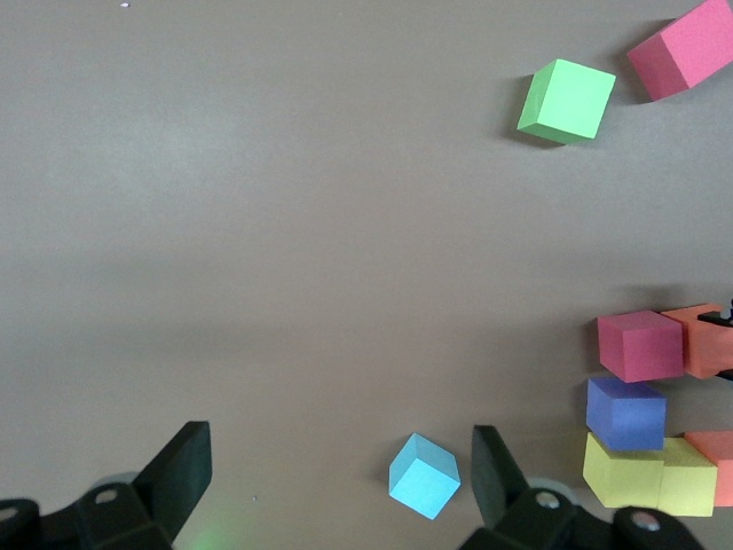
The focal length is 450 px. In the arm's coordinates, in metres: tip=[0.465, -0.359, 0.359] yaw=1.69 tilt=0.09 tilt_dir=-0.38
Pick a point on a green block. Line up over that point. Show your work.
Green block: at (568, 94)
Going straight down, the gripper lands at: (374, 280)
Error right in the picture ≈ 0.193 m
Error up in the picture ≈ 0.189 m
Picture right, in the arm's axes = (cos(yaw), sin(yaw)) = (cos(1.69), sin(1.69)) = (-0.119, 0.993)
Picture up, in the arm's axes = (-sin(yaw), cos(yaw)) = (-0.993, -0.119)
Move = error right × picture right + error up × picture up = 0.193 × (-0.119, 0.993) + 0.189 × (-0.993, -0.119) = (-0.211, 0.169) m
New position = tip + move = (0.465, -0.359) + (-0.211, 0.169) = (0.254, -0.190) m
Distance to move = √((-0.211)² + 0.169²) = 0.270 m
Already lined up (within 0.02 m)? 0.270 ≥ 0.02, so no
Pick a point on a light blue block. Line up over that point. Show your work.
Light blue block: at (424, 472)
Going straight down, the gripper lands at: (374, 280)
Error right in the picture ≈ 0.054 m
Error up in the picture ≈ -0.214 m
Picture right, in the arm's axes = (cos(yaw), sin(yaw)) = (cos(1.69), sin(1.69)) = (-0.119, 0.993)
Picture up, in the arm's axes = (-sin(yaw), cos(yaw)) = (-0.993, -0.119)
Move = error right × picture right + error up × picture up = 0.054 × (-0.119, 0.993) + (-0.214) × (-0.993, -0.119) = (0.206, 0.079) m
New position = tip + move = (0.465, -0.359) + (0.206, 0.079) = (0.671, -0.280) m
Distance to move = √(0.206² + 0.079²) = 0.221 m
Already lined up (within 0.02 m)? 0.221 ≥ 0.02, so no
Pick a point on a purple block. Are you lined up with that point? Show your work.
Purple block: at (627, 413)
Going straight down, the gripper lands at: (374, 280)
Error right in the picture ≈ 0.274 m
Error up in the picture ≈ -0.141 m
Picture right, in the arm's axes = (cos(yaw), sin(yaw)) = (cos(1.69), sin(1.69)) = (-0.119, 0.993)
Picture up, in the arm's axes = (-sin(yaw), cos(yaw)) = (-0.993, -0.119)
Move = error right × picture right + error up × picture up = 0.274 × (-0.119, 0.993) + (-0.141) × (-0.993, -0.119) = (0.107, 0.289) m
New position = tip + move = (0.465, -0.359) + (0.107, 0.289) = (0.572, -0.070) m
Distance to move = √(0.107² + 0.289²) = 0.308 m
Lined up (within 0.02 m)? 0.308 ≥ 0.02, so no
